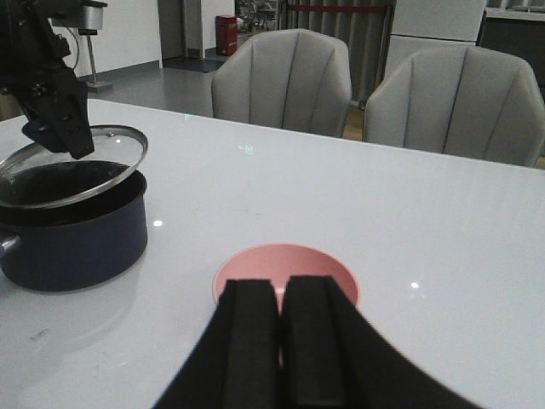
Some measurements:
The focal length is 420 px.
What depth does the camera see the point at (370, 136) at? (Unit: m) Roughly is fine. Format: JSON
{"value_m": 1.24}
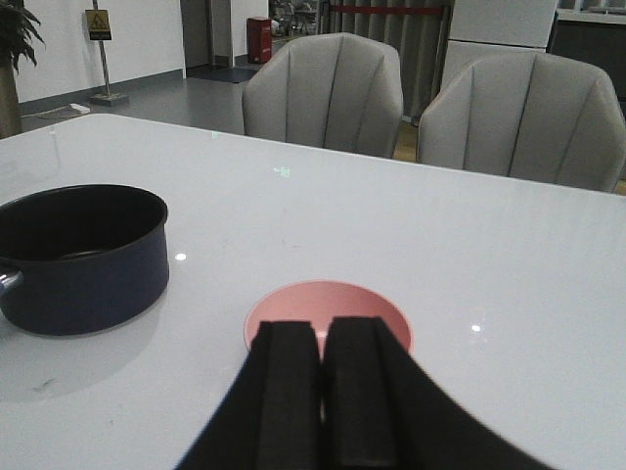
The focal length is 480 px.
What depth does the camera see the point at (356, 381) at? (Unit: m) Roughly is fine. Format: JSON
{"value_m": 0.09}
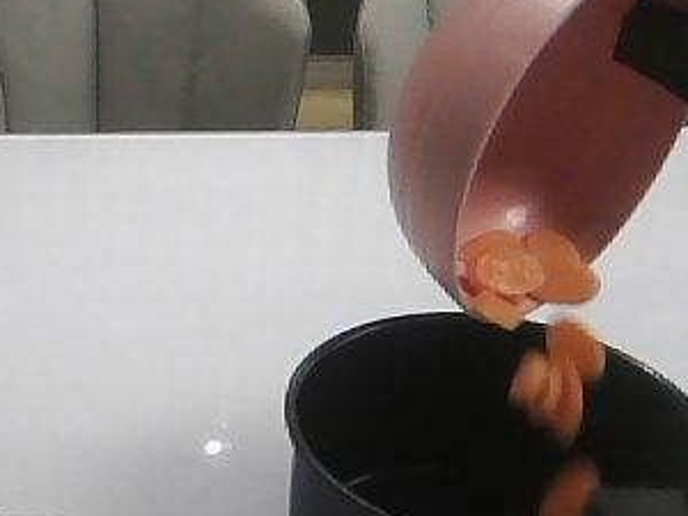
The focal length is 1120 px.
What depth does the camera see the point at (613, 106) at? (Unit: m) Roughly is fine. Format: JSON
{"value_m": 0.42}
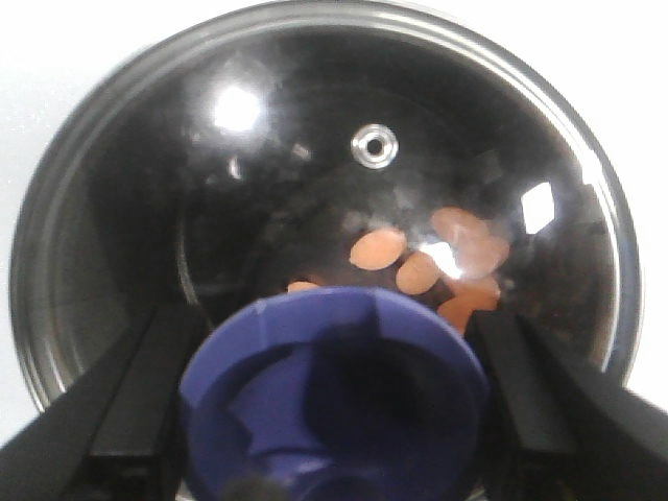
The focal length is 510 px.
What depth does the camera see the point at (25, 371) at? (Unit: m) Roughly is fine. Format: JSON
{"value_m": 0.15}
